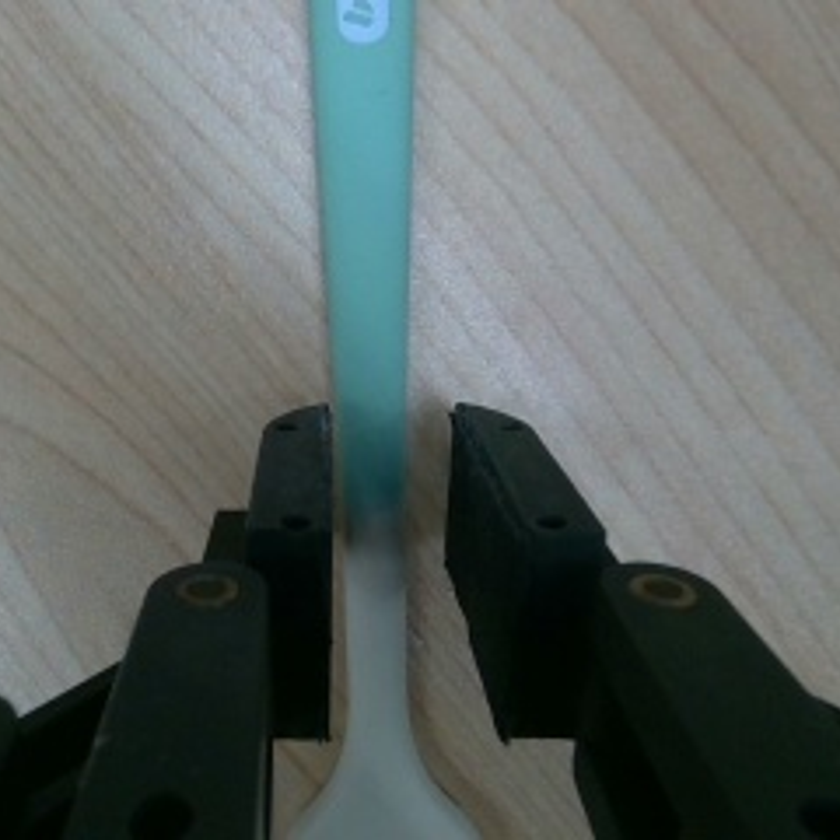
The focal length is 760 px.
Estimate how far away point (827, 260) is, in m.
0.115
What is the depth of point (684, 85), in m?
0.112
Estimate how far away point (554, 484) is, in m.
0.080
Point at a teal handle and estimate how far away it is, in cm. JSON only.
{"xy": [372, 348], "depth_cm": 11.2}
